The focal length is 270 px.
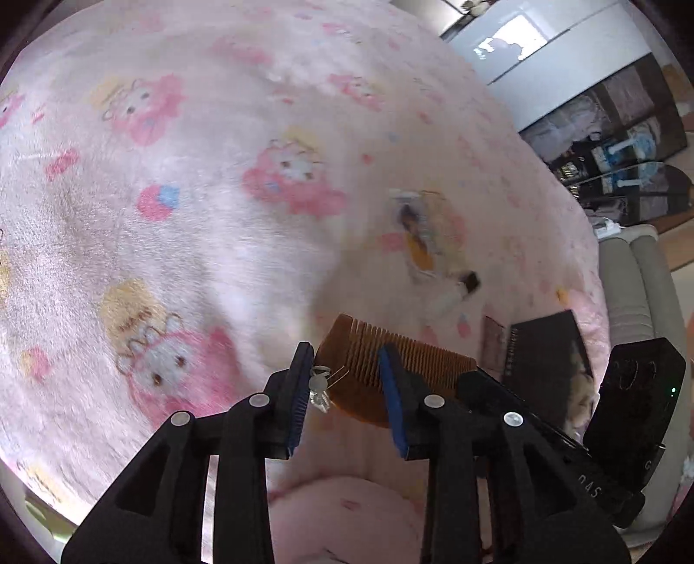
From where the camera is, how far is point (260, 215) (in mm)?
169

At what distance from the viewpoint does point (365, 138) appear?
252 mm

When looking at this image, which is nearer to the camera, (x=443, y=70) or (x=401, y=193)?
(x=401, y=193)

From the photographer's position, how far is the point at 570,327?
26.0 cm

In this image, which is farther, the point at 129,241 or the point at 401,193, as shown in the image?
the point at 401,193

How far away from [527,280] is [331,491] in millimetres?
450

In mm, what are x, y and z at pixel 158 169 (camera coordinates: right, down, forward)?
(-123, -76, 133)

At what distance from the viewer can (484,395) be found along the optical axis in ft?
0.350

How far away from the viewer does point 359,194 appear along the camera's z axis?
0.739 ft

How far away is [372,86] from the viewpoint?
0.294 m

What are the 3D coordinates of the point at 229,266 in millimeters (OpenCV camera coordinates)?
(-70, -11, 152)

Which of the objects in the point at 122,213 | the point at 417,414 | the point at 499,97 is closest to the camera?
the point at 417,414

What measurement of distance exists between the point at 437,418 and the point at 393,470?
0.159 meters

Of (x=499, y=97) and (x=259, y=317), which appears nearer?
(x=259, y=317)

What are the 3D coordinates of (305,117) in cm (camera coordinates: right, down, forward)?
(-3.7, -15.7, 21.5)

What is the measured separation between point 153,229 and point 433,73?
0.661 meters

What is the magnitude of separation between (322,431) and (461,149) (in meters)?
0.450

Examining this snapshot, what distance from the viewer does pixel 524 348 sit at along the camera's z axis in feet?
1.016

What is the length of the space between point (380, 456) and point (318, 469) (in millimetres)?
54

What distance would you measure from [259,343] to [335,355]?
0.189ft

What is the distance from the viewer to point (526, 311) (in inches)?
14.59

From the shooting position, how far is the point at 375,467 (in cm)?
17.1

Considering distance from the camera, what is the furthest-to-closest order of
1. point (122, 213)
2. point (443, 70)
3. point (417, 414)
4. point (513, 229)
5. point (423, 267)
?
point (443, 70)
point (513, 229)
point (423, 267)
point (122, 213)
point (417, 414)
